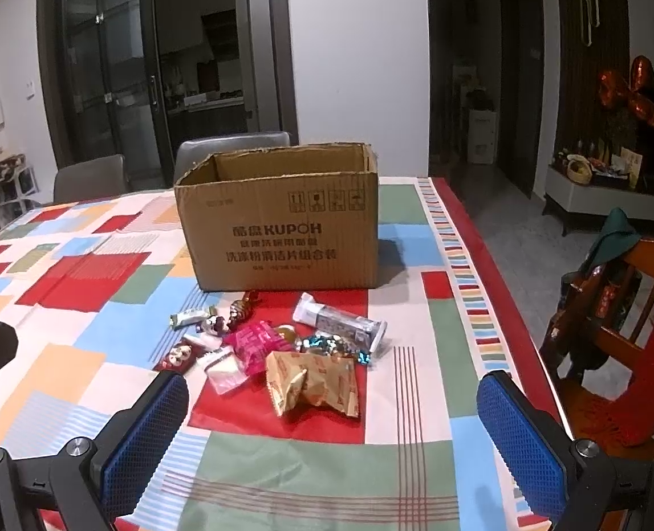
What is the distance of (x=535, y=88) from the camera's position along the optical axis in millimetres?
2216

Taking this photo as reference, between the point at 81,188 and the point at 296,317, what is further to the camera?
the point at 81,188

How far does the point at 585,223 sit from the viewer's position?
2033mm

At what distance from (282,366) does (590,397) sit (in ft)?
1.906

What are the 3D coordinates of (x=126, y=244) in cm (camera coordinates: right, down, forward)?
(-39.1, -4.2, 60.5)

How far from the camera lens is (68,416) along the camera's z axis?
26.8cm

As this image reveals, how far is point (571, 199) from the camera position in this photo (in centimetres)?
183.8

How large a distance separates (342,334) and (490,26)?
12.458 feet

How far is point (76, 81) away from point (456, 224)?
2.202 metres

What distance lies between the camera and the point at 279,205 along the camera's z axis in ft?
1.228

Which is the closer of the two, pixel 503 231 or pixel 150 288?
pixel 150 288

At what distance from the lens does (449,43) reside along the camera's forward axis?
310.5 centimetres

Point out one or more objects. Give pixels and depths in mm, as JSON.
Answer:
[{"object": "pink packet", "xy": [257, 339], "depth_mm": 327}, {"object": "tan packet", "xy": [314, 382], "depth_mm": 272}, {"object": "box", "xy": [280, 223], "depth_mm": 386}]

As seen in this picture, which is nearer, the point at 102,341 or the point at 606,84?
the point at 102,341

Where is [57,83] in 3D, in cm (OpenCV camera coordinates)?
(-165.2, -111.1, 145.2)

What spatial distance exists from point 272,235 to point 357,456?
251 millimetres

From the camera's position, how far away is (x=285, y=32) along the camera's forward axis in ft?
4.153

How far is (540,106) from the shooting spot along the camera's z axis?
2188mm
